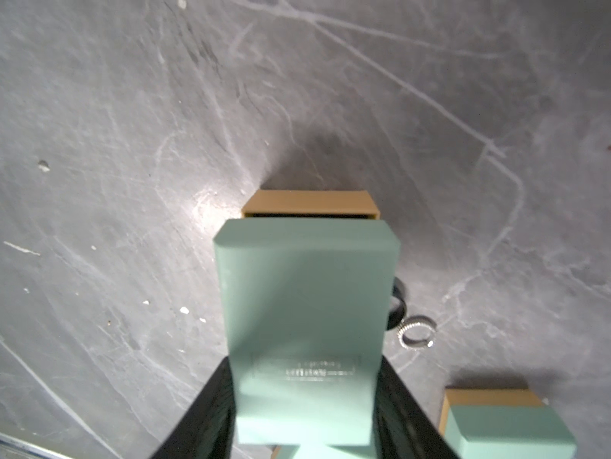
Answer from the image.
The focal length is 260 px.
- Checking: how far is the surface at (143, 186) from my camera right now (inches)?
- Around 4.6 inches
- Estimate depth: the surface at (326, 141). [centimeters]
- Around 10.4 centimeters
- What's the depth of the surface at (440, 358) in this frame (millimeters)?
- Around 147 millimeters
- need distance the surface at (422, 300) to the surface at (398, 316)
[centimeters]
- Around 1.4 centimeters
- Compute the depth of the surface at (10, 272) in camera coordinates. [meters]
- Around 0.139 meters
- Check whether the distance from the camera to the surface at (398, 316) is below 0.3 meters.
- Yes
